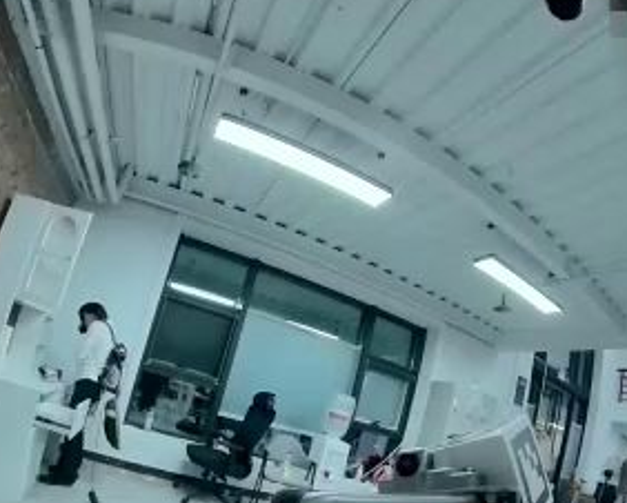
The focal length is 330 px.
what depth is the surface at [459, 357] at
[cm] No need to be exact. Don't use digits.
four hundred eighty-seven centimetres

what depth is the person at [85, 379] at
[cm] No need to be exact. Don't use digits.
two hundred two centimetres

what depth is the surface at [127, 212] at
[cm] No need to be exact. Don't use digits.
three hundred forty centimetres

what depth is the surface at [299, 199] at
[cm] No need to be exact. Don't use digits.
three hundred fifty-one centimetres

